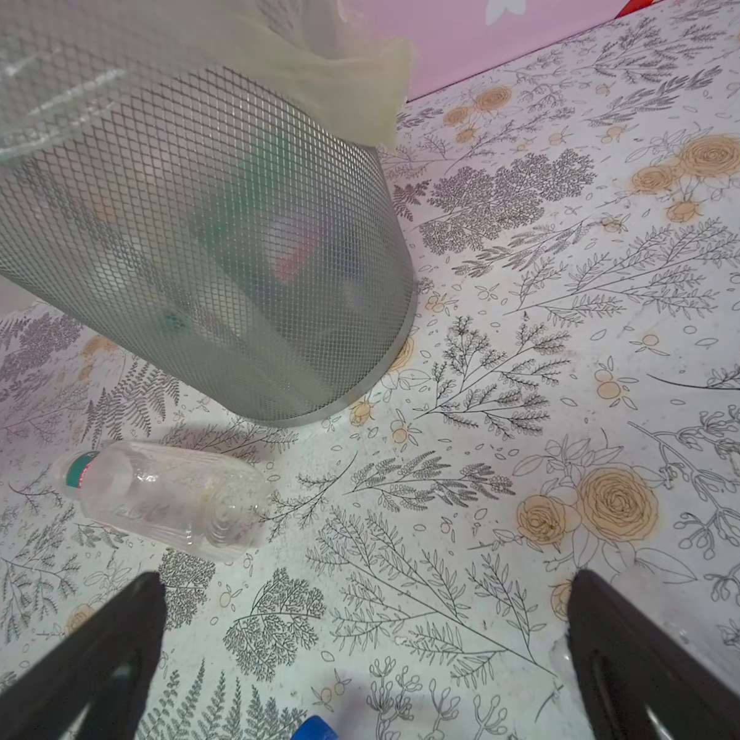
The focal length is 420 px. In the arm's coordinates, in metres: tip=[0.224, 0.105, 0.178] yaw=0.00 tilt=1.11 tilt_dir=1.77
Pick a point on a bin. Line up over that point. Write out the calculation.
Bin: at (166, 256)
Where the gripper would land: (484, 642)
Error right in the image ≈ -0.092 m
Error up in the image ≈ 0.129 m
Image right, in the arm's axes = (cos(yaw), sin(yaw)) = (cos(0.00), sin(0.00)) = (1.000, 0.000)
Image up, in the arm's axes = (-sin(yaw), cos(yaw)) = (0.000, 1.000)
Move = error right × image right + error up × image up = -0.092 × (1.000, 0.000) + 0.129 × (0.000, 1.000) = (-0.092, 0.129) m
Target = tip + move = (0.224, 0.105) + (-0.092, 0.129) = (0.132, 0.234) m
Length of the move = √((-0.092)² + 0.129²) = 0.158 m
Lined up before the move (within 0.02 m)? 0.158 ≥ 0.02, so no
